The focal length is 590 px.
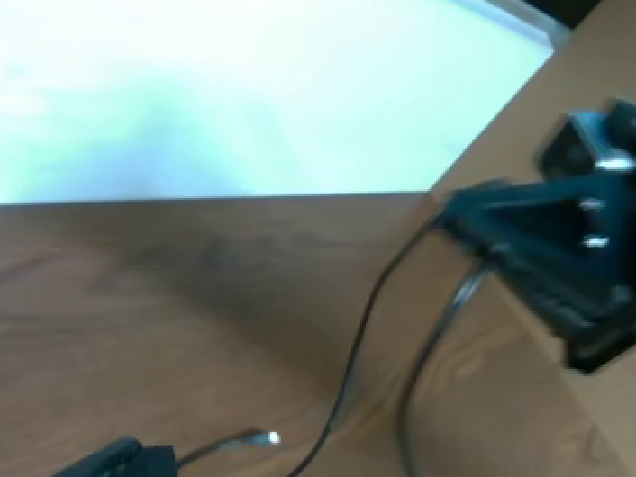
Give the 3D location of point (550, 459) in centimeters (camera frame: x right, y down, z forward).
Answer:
(34.4, 33.0, 81.3)

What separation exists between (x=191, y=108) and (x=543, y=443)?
2.192ft

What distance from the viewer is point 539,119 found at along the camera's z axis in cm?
95.8

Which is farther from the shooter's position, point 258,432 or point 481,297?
point 481,297

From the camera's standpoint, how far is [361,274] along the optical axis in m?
0.85

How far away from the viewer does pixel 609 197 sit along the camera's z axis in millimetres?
238

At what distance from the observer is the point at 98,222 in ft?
2.17

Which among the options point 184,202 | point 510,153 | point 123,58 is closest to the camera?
point 123,58

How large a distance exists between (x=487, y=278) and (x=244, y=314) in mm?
536

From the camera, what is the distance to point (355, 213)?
95.1cm

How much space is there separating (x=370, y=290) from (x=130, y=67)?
43.2cm

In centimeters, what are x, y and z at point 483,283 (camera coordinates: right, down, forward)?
(30.1, 8.1, 102.9)

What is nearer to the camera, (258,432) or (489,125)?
(258,432)

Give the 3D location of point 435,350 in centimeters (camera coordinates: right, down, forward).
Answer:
(17.1, 16.3, 83.2)

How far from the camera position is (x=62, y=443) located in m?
0.49

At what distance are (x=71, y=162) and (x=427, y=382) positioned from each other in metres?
0.50

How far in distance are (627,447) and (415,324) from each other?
445mm

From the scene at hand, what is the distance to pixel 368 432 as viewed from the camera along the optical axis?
0.67 metres

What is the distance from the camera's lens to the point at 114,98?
57.7cm

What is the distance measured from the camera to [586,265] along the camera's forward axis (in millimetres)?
222

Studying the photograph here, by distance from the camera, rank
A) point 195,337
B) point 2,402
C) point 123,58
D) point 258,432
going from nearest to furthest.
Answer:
1. point 2,402
2. point 123,58
3. point 258,432
4. point 195,337

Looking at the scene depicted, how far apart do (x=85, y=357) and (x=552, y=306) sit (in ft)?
1.47

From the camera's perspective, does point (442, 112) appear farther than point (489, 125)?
No
